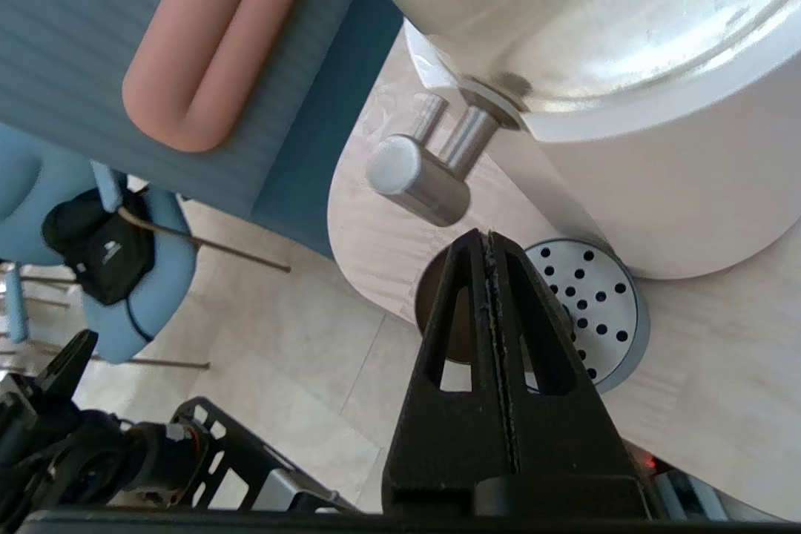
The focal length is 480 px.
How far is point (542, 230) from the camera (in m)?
0.440
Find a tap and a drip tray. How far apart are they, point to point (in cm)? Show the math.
Tap: at (417, 182), depth ≈ 18.8 cm
Drip tray: at (601, 305), depth ≈ 34.5 cm
Offset in the image plane ≈ 14.0 cm
Depth offset = 34.5 − 18.8 = 15.7 cm
Straight-line distance = √(offset in the image plane² + depth offset²) = √(14.0² + 15.7²) = 21.0 cm
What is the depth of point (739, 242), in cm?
29.7
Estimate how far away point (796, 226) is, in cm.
33.4
